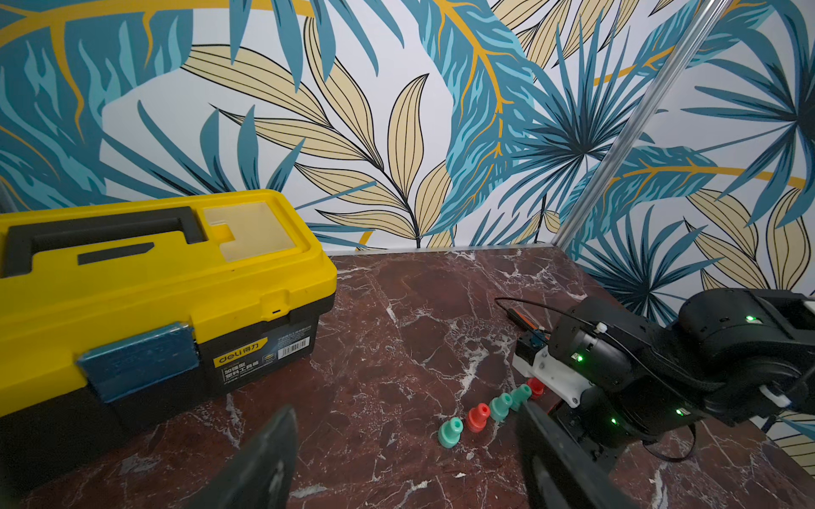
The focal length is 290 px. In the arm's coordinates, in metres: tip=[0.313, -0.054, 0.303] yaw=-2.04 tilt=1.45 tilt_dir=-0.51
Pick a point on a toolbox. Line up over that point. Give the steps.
Toolbox: pixel (144, 281)
Spot straight below the gripper: below the picture
Offset right in the picture ≈ -0.193 m
Offset up in the picture ≈ 0.132 m
Picture right, in the arm's axes = (cos(yaw), sin(yaw)) = (cos(-2.04), sin(-2.04)) = (-0.452, -0.892)
Picture up, in the arm's axes = (-sin(yaw), cos(yaw)) = (0.892, -0.452)
Move = offset right * picture right + offset up * picture up = -0.193 * (-0.452, -0.892) + 0.132 * (0.892, -0.452) = (0.205, 0.112) m
New position = tip + move = (0.313, -0.054) + (0.205, 0.112) = (0.518, 0.058) m
Distance to move = sqrt(0.205^2 + 0.112^2) = 0.234 m
Lined up before the move (within 0.02 m)? 0.234 >= 0.02, so no
